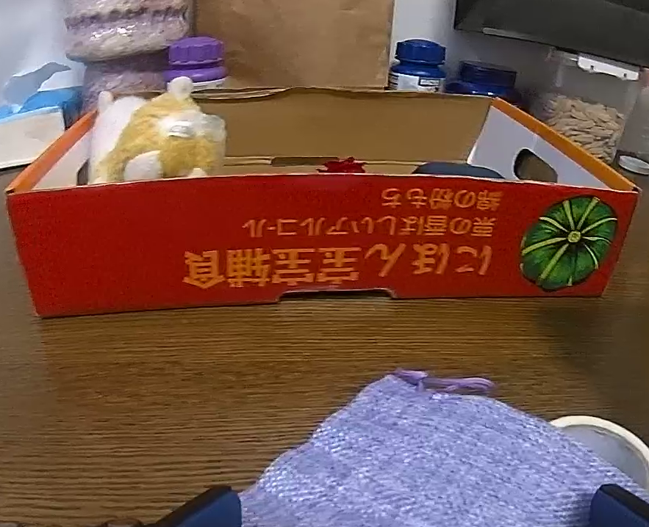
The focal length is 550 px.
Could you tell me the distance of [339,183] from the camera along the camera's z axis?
0.789ft

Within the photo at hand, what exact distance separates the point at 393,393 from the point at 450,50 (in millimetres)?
528

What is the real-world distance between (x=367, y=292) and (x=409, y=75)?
1.168 feet

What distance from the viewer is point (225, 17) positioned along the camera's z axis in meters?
0.53

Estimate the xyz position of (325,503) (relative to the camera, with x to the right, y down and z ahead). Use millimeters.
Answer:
(-1, 68, 147)

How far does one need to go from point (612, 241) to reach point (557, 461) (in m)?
0.18

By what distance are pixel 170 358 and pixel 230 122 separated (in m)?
0.26

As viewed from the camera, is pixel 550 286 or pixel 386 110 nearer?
pixel 550 286

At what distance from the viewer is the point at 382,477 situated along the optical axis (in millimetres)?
150

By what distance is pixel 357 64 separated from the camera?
0.54 m

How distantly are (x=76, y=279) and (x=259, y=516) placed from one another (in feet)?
0.53

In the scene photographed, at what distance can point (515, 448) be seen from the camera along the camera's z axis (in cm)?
14.5

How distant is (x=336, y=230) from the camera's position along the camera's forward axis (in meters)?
0.25

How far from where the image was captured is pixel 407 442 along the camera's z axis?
0.521 ft

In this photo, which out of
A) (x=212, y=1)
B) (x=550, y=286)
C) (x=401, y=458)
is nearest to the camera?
(x=401, y=458)

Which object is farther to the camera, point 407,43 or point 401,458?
point 407,43

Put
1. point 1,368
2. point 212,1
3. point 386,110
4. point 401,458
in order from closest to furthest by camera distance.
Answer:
1. point 401,458
2. point 1,368
3. point 386,110
4. point 212,1

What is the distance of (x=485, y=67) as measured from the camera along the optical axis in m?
0.56

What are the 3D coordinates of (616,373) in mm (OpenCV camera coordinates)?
(140, 50, 233)

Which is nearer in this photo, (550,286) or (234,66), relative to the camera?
(550,286)

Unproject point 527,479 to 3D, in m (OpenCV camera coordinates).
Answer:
(0.055, 0.059, 0.136)

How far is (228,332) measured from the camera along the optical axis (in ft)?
0.83

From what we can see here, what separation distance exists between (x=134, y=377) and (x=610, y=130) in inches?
21.34
